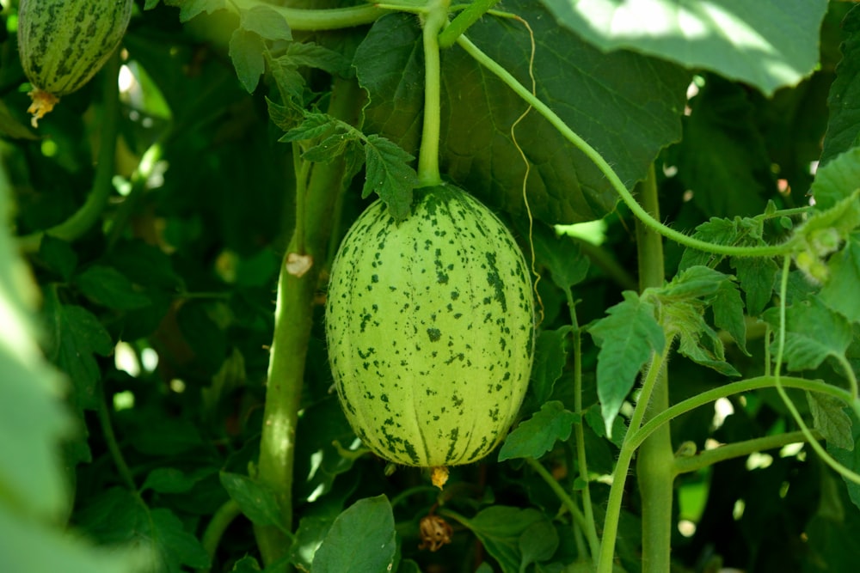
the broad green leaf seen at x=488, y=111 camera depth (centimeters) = 75.1
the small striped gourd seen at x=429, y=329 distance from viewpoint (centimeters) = 64.3
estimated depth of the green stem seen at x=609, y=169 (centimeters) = 65.2
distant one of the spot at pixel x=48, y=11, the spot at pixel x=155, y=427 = spot at pixel x=155, y=427
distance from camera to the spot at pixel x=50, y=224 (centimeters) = 87.3
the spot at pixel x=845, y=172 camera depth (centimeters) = 58.2
